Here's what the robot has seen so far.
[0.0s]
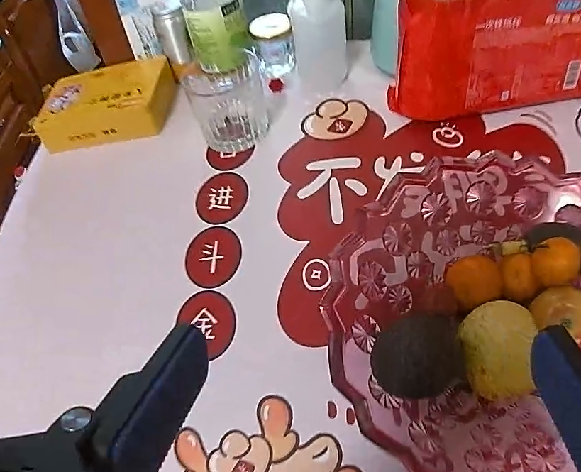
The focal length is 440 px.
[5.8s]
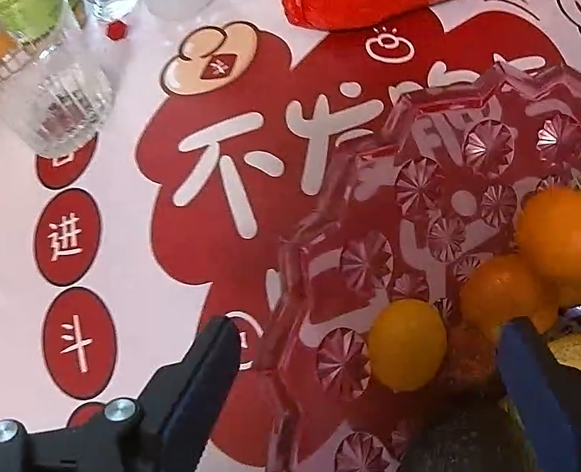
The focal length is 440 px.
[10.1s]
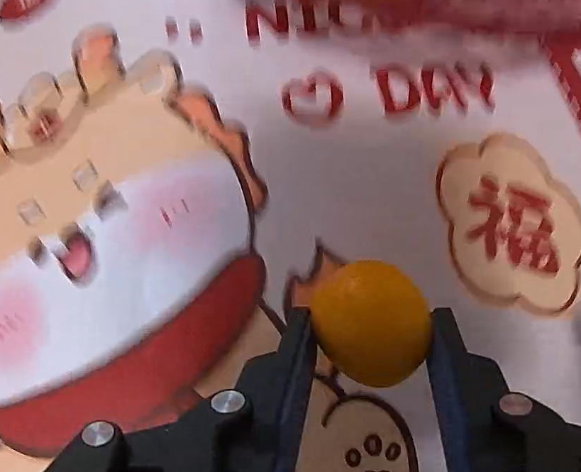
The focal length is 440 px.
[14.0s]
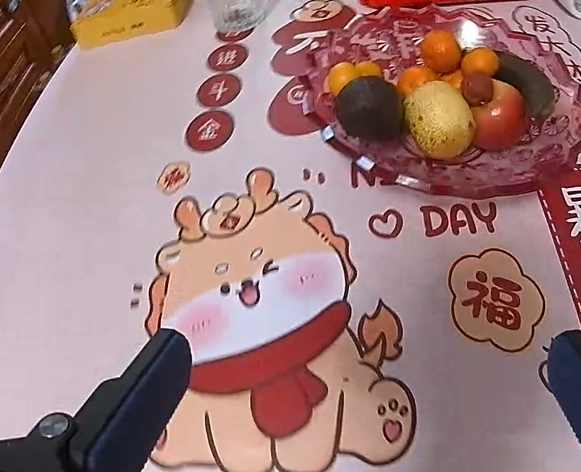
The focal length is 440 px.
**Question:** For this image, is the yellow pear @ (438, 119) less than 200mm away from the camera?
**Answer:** No.

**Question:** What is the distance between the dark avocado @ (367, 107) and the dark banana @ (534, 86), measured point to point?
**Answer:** They're about 168mm apart.

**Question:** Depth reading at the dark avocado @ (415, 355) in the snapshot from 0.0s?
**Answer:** I'd estimate 247mm.

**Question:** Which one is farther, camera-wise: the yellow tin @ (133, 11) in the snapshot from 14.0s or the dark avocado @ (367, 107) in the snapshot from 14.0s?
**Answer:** Farther: the yellow tin

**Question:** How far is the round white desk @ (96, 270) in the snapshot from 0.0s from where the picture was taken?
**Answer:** 414mm from the camera.

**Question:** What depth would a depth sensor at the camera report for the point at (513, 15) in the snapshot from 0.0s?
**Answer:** 346mm or so.

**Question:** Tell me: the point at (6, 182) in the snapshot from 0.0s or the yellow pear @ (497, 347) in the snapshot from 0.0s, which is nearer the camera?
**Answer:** The nearer one is the yellow pear @ (497, 347) in the snapshot from 0.0s.

